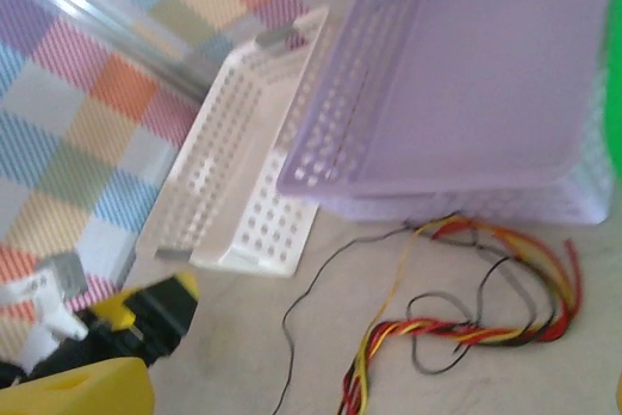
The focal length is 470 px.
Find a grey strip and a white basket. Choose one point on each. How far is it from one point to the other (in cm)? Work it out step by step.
Grey strip: at (93, 16), depth ≈ 74.9 cm
White basket: at (221, 216), depth ≈ 60.2 cm
Gap in the image plane ≈ 40.9 cm
Depth gap = 74.9 - 60.2 = 14.7 cm
Total distance = √(gap in the image plane² + depth gap²) = √(40.9² + 14.7²) = 43.5 cm
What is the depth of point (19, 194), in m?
0.67
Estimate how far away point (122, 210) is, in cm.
77.5
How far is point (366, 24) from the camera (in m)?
0.47
